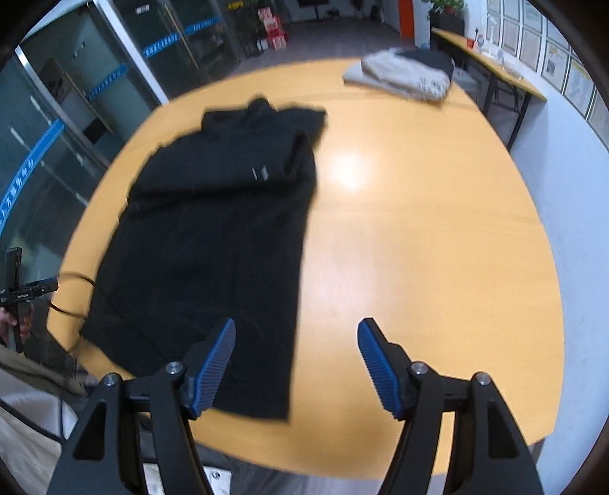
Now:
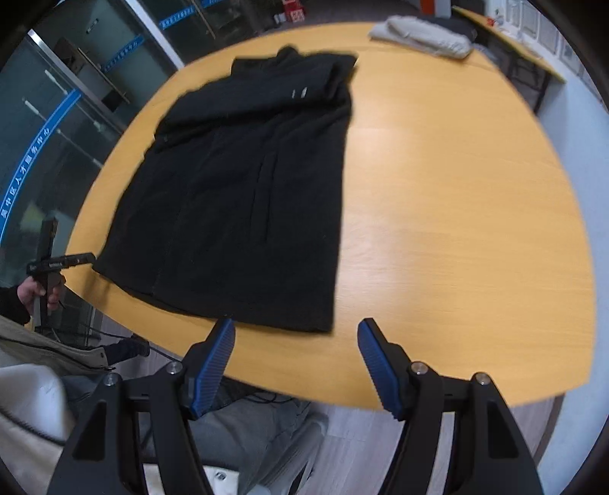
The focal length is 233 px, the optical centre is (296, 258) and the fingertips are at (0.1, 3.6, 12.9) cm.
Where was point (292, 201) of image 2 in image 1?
[254, 301]
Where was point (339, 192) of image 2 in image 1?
[296, 292]
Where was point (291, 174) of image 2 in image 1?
[252, 270]
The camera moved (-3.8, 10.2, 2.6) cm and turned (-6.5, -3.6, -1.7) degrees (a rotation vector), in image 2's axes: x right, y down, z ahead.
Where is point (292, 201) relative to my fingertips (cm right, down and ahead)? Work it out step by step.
Same point in image 1: (254, 301)
Lens distortion: small
Without the rotation = (254, 301) rotated by (6.5, 3.6, 1.7) degrees = (269, 273)
Disparity in y = 273 - 201 = 72 px
Pixels from centre = 273 - 258 = 15 px
Depth = (focal length * move down - pixels from centre * move ahead) / disparity = (233 * 10.2 - 15 * 2.6) / 72 = (2376.6 - 39) / 72 = 2337.6 / 72 = 32.5 cm
Right of the camera: about -0.4 cm
Down from the camera: about -8.2 cm
From the fingertips = (right, down, depth) - fingertips = (-0.4, -8.2, 32.5) - (0.1, 3.6, 12.9) = (-0.5, -11.8, 19.6) cm
Between the fingers? no
